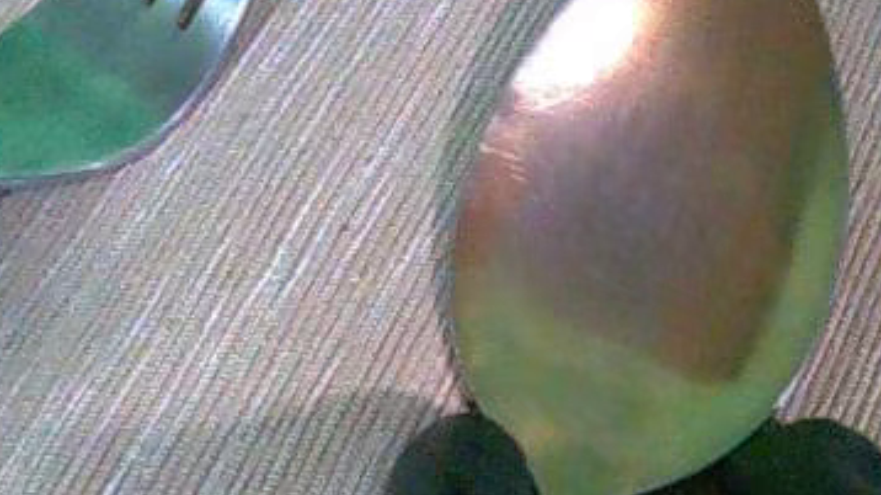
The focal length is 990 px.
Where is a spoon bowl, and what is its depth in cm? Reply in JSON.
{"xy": [653, 213], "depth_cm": 10.4}
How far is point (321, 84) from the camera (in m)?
0.114
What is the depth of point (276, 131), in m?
0.112
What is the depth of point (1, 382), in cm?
10.1
